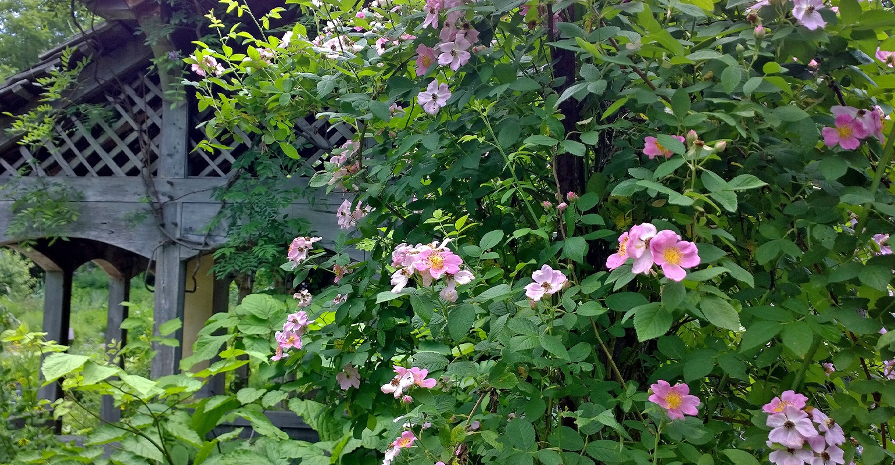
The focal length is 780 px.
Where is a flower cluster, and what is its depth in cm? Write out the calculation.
Position in the image: (655, 251)
Opposite edges: (618, 246), (700, 259)
Apparent size = √((700 - 618)² + (259 - 246)²) = 83 px
True size ≈ 12.9 cm
Depth = focal length × true size / apparent size = 780 × 12.9 / 83 = 121.2 cm
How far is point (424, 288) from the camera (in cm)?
136.5
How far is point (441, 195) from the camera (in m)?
1.589
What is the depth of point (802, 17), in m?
1.262
